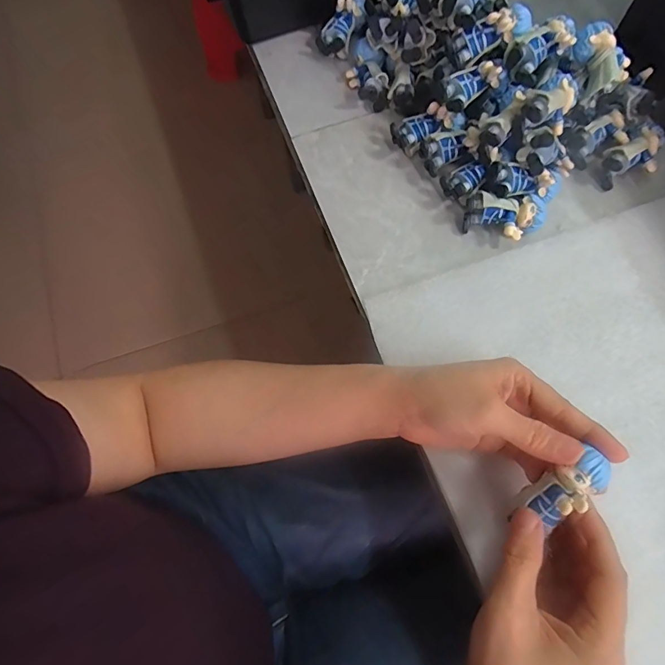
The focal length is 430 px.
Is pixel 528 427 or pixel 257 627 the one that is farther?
pixel 257 627

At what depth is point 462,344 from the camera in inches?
12.41

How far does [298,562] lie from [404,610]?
0.118 meters

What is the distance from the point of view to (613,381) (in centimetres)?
30.5

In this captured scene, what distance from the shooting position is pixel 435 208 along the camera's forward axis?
0.363 meters

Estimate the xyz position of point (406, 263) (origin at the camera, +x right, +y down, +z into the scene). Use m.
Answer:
(0.060, -0.055, 0.346)

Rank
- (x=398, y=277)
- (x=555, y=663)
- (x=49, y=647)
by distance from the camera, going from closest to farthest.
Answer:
(x=49, y=647), (x=555, y=663), (x=398, y=277)

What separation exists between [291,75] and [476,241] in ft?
0.766

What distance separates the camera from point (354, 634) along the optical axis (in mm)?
423

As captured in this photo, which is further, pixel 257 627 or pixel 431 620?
pixel 431 620

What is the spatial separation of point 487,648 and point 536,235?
28.8 cm

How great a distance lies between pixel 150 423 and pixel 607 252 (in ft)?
1.205

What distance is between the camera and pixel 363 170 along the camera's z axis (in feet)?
1.224

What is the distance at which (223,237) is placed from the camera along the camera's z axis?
2.052m

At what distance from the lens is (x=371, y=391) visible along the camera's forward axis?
271 millimetres

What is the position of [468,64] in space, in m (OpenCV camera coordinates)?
(0.106, -0.208, 0.338)

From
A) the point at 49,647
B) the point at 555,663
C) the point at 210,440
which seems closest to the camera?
the point at 49,647

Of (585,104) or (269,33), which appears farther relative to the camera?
(269,33)

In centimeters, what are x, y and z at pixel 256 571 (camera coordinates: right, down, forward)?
(-7.5, 23.9, 43.2)

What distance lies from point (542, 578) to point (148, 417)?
276mm

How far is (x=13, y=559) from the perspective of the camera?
17.9cm

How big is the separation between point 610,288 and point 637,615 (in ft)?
0.735

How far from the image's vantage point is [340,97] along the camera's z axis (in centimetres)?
40.5
